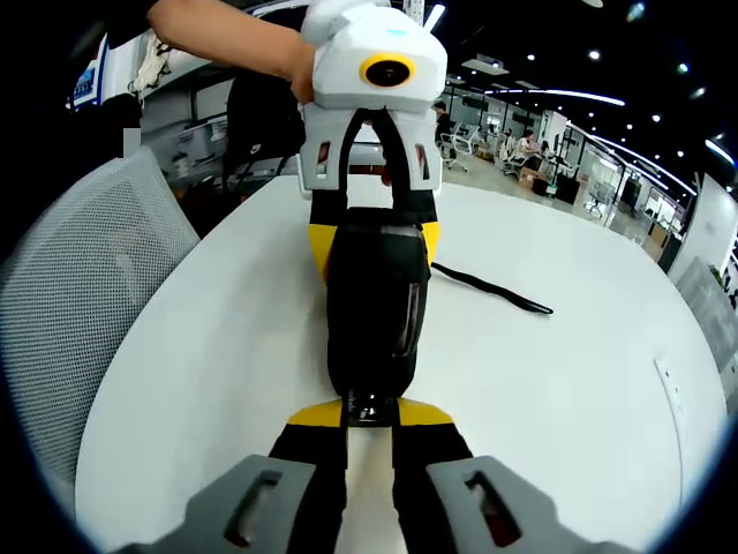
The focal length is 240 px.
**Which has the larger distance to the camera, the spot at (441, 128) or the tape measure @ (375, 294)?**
the spot at (441, 128)

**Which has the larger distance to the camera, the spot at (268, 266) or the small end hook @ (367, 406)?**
the spot at (268, 266)

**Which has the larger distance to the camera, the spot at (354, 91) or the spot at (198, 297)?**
the spot at (198, 297)

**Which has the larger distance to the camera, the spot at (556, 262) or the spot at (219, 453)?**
the spot at (556, 262)

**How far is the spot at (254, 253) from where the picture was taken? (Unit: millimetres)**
about 230 millimetres

